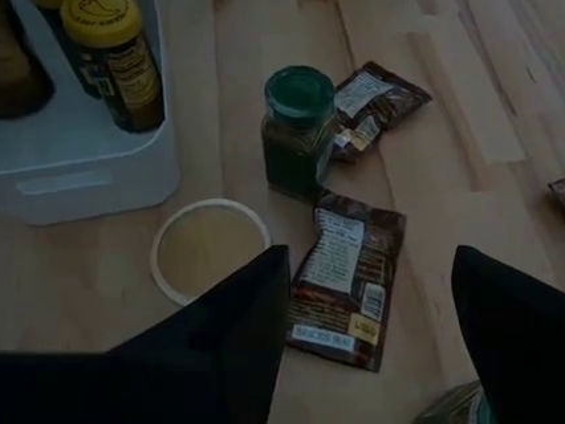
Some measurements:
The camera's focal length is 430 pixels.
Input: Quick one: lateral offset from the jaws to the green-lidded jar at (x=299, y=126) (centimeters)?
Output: Left: 3.4 cm
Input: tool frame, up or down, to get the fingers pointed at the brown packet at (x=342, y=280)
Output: Down
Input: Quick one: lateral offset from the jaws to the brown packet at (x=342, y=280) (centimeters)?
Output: Left: 0.6 cm
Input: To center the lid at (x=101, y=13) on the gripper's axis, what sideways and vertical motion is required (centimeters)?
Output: Left: 16.8 cm, up: 6.5 cm
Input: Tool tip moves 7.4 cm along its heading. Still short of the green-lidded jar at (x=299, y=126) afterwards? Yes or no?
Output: Yes
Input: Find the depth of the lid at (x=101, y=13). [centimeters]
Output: Approximately 28.7 cm
